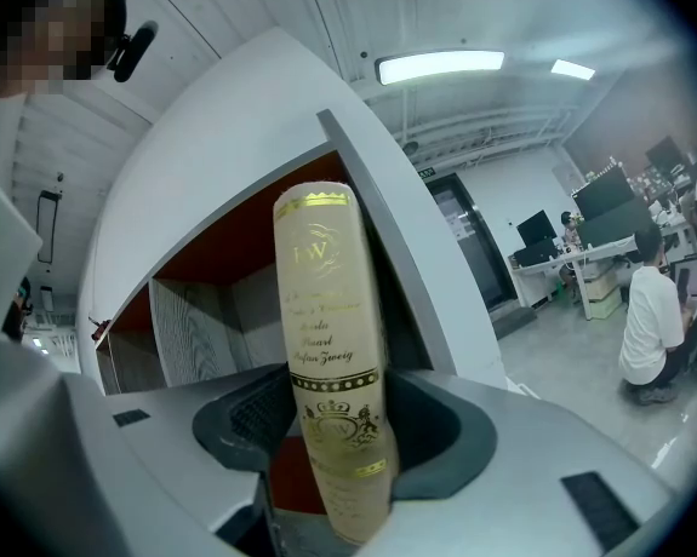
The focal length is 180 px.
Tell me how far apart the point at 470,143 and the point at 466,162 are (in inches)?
13.49

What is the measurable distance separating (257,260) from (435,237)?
0.232m

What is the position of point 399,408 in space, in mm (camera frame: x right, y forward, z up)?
(24, 73, -60)

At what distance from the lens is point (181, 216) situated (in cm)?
32.8

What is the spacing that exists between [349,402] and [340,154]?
144 mm

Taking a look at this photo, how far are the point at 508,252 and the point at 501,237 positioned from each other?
265 mm

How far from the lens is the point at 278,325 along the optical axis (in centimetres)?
24.3

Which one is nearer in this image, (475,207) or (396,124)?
(396,124)

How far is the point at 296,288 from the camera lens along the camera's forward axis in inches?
3.01

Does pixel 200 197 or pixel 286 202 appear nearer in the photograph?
pixel 286 202

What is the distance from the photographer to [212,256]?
0.172 meters

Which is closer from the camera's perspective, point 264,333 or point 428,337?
point 428,337

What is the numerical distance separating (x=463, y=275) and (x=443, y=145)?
3175 mm

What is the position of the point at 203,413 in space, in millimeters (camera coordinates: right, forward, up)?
(-41, 36, -39)

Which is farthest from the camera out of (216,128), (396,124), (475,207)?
(475,207)

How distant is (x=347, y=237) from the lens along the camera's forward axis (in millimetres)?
79

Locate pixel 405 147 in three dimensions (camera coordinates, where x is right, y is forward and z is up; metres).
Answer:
(0.629, 1.681, 1.419)

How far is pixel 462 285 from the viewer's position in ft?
0.657

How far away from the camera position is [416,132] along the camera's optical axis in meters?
1.715

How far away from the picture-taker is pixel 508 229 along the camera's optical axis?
2.443 metres

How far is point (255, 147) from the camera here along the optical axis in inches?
11.69

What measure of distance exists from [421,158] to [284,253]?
3.233 meters

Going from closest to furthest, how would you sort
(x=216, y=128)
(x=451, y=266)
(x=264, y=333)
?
1. (x=451, y=266)
2. (x=264, y=333)
3. (x=216, y=128)
